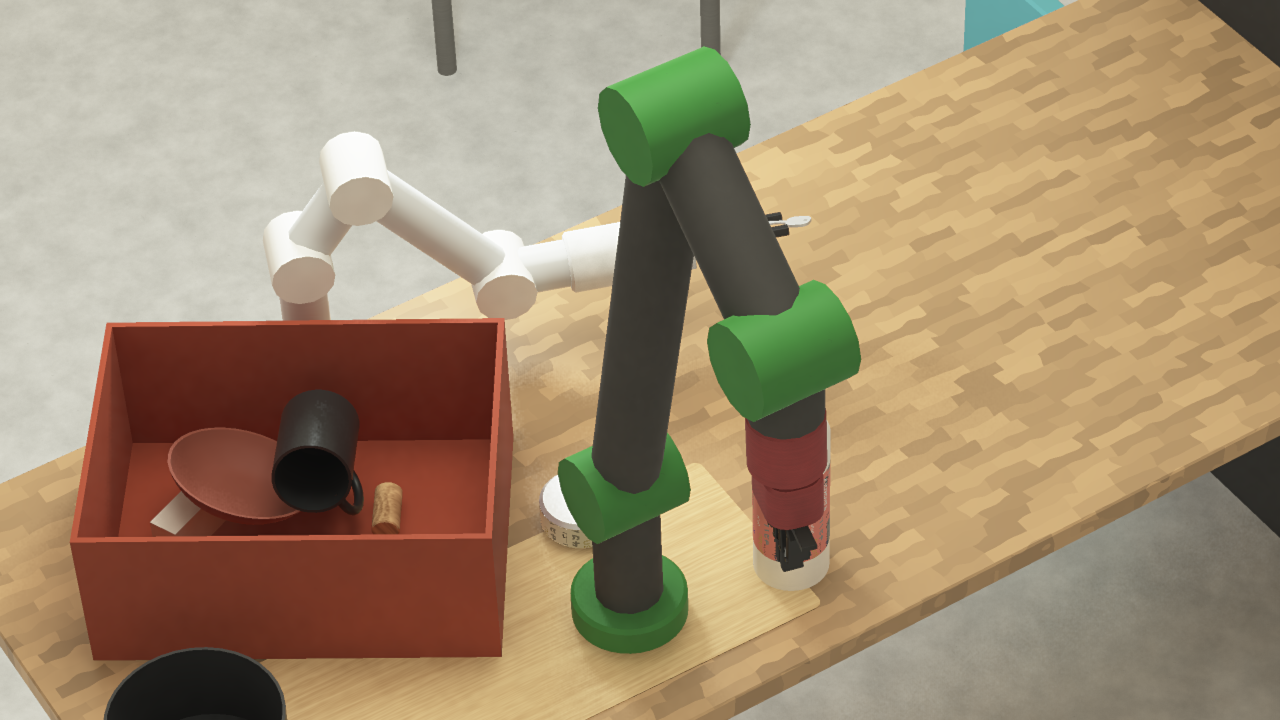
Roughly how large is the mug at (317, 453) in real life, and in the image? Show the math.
True span ≈ 12.3 cm
Edge pixels: (317, 390), (317, 512)
Span in the image = 512 − 390 = 122 px
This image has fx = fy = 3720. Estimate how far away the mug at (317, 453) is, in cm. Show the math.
Depth = focal length × true span ÷ span in the image = 3720 × 12.3 ÷ 122 = 375.0 cm
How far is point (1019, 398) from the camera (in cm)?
386.2
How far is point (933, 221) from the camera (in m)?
4.06
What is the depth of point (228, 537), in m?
3.52
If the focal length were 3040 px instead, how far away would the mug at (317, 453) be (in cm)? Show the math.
Depth = focal length × true span ÷ span in the image = 3040 × 12.3 ÷ 122 = 306.5 cm
